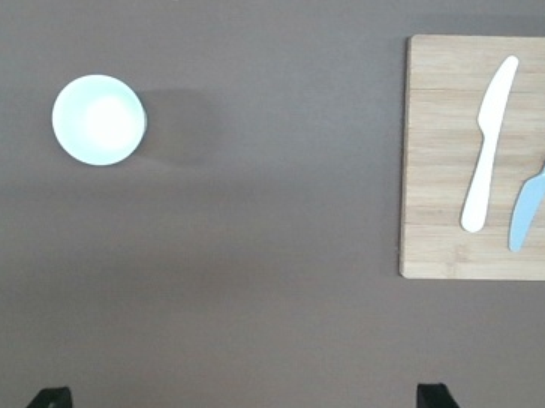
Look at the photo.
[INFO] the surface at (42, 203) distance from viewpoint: 58 cm.
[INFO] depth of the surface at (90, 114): 53 cm.
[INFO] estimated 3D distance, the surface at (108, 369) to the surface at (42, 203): 18 cm.
